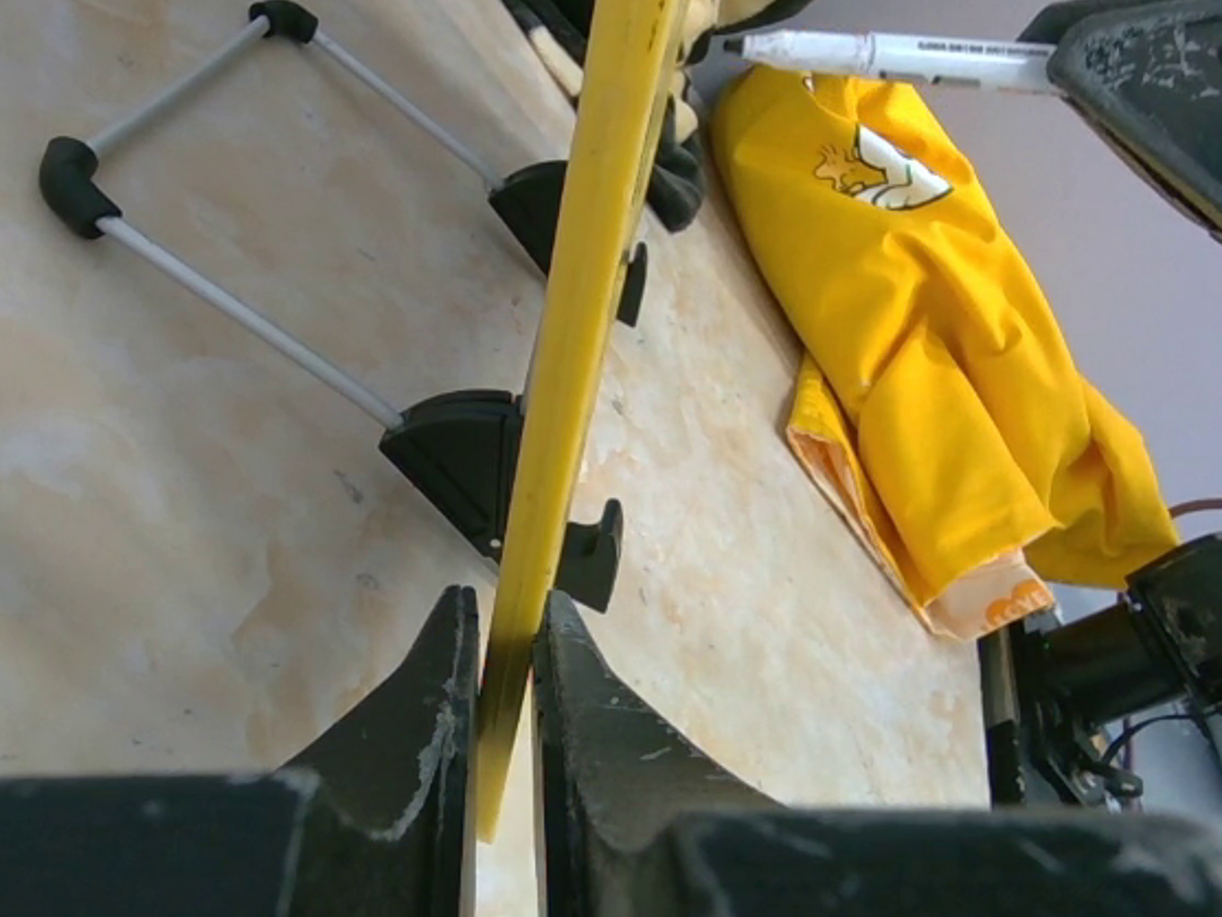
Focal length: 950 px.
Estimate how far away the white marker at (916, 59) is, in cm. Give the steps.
True size ≈ 7.3 cm
Opposite edges: (724, 46), (1046, 69)
Apparent size = √((1046 - 724)² + (69 - 46)²) = 323 px
Distance from the camera = focal length × true size / apparent size = 950 × 7.3 / 323 = 21.5 cm
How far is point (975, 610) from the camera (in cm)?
49.8
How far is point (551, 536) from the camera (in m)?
0.115
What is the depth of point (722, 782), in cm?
8.2
